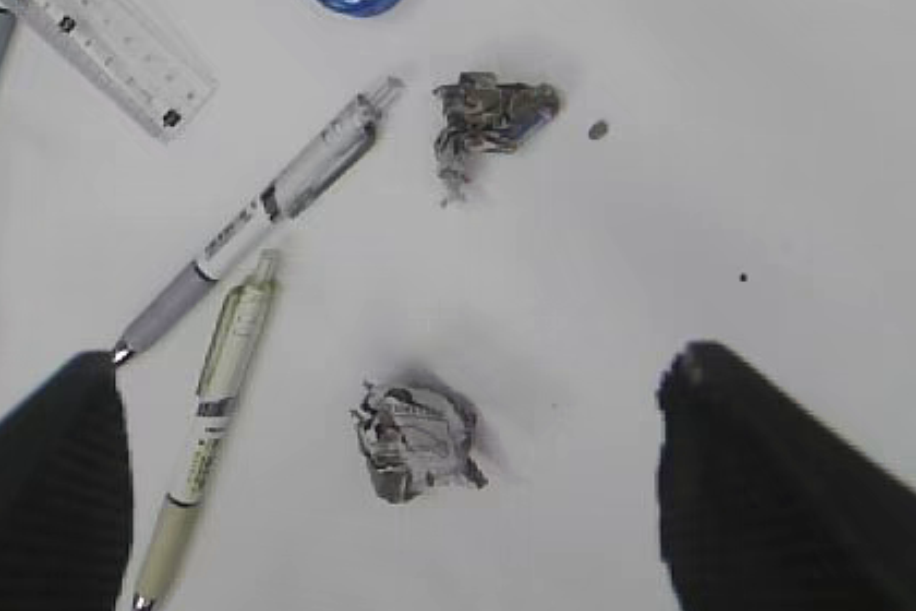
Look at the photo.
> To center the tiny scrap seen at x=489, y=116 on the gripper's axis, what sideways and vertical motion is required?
Move 3.5 cm right and 5.5 cm down.
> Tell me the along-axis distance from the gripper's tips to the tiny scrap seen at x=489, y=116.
20.9 cm more.
